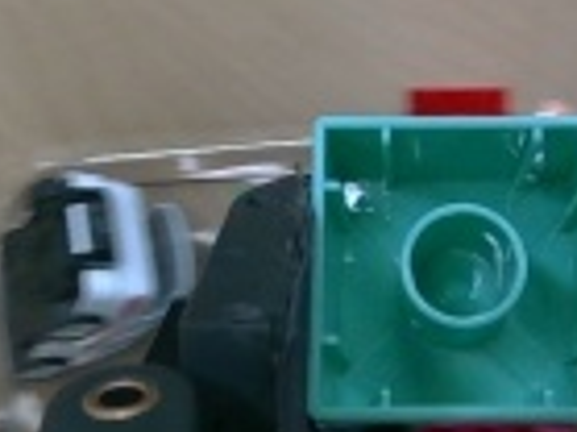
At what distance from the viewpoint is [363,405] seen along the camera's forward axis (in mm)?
93

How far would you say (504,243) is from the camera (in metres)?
0.09

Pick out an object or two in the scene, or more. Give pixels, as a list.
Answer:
- green block [466,297]

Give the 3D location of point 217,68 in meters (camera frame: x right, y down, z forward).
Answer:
(-0.021, -0.046, 0.286)

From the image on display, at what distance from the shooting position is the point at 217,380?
0.242 feet

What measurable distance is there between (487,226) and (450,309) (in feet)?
0.04

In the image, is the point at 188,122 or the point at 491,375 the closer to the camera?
the point at 491,375

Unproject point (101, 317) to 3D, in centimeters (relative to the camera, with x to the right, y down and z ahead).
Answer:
(-4.7, 2.6, 23.9)

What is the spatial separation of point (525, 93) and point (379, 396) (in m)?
0.21

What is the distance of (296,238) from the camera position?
0.09 m

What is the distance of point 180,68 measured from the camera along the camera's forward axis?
0.938ft

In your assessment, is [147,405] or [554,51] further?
[554,51]

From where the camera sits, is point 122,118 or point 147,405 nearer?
point 147,405

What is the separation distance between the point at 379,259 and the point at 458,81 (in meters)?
0.19

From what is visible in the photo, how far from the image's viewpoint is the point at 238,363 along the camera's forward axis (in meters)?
0.07

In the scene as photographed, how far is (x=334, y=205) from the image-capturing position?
0.328ft

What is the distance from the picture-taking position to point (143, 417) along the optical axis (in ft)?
0.22
